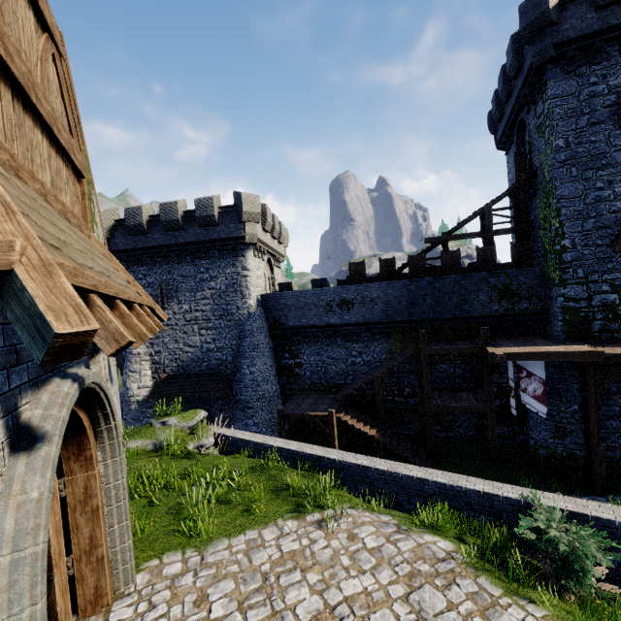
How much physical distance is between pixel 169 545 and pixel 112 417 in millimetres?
3138

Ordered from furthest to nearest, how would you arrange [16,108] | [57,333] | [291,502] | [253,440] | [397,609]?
1. [253,440]
2. [291,502]
3. [397,609]
4. [16,108]
5. [57,333]

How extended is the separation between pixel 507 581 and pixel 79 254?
7.22m

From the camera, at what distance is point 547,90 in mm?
15633

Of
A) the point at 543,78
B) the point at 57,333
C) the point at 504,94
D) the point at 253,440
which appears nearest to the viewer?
the point at 57,333

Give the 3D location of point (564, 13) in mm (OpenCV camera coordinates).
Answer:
(11977, -14038, 14656)

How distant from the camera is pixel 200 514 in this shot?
7023 millimetres

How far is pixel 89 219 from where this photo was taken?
5.57 m

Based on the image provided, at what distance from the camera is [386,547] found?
5684 mm

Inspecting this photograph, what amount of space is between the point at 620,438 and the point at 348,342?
14172 mm

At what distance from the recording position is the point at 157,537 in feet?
20.9

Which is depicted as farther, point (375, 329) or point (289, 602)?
point (375, 329)

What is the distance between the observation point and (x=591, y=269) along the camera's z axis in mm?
15180

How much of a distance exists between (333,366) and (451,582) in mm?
17104

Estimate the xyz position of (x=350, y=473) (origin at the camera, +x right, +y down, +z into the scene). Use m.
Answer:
(1.16, 4.66, 8.91)

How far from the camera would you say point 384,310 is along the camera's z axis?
20.3 metres

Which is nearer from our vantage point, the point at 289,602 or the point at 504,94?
the point at 289,602

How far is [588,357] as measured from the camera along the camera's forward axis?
12977 millimetres

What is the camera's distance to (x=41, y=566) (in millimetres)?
2268

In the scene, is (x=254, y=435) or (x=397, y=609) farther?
(x=254, y=435)

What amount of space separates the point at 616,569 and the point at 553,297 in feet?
46.2

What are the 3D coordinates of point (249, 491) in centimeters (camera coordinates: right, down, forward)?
(-153, 458, 785)

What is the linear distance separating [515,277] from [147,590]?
20.6 m
